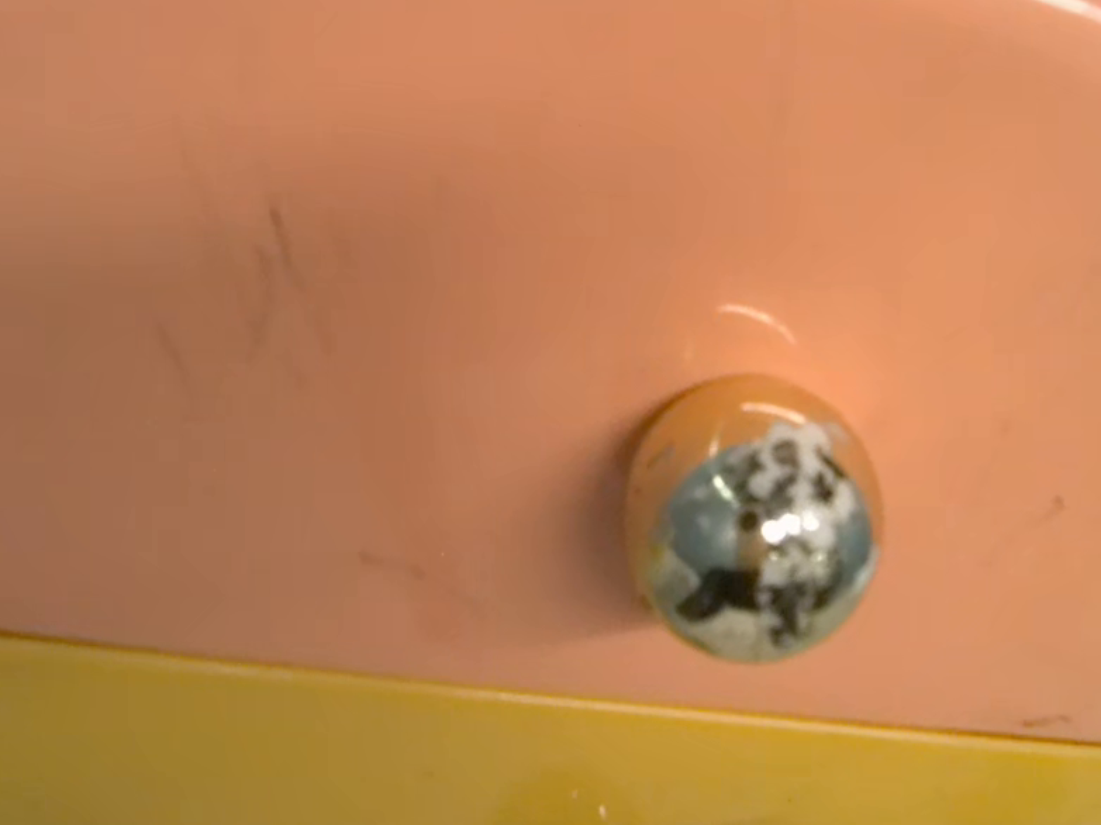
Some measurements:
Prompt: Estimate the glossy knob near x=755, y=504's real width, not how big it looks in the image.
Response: 2.0 centimetres

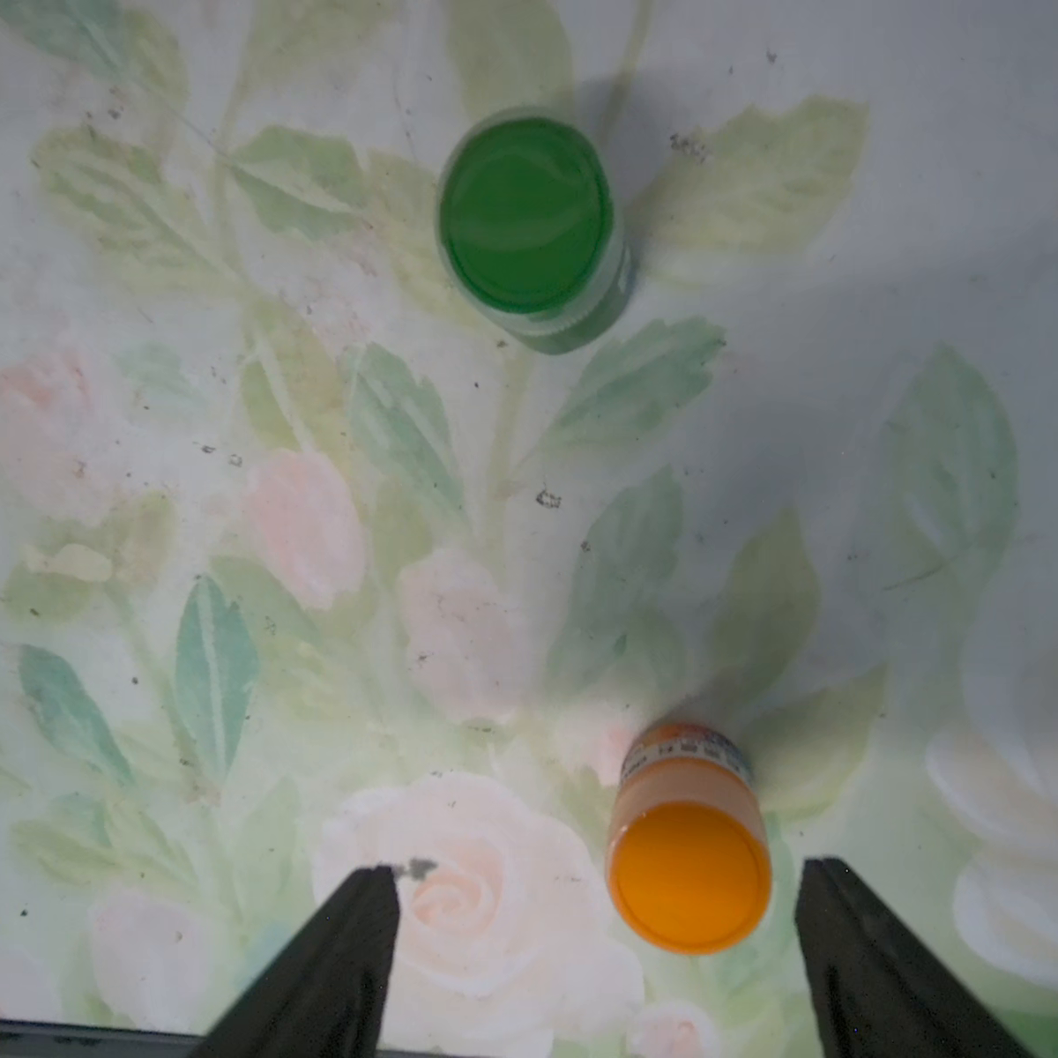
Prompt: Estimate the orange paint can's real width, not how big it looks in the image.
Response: 3.0 centimetres

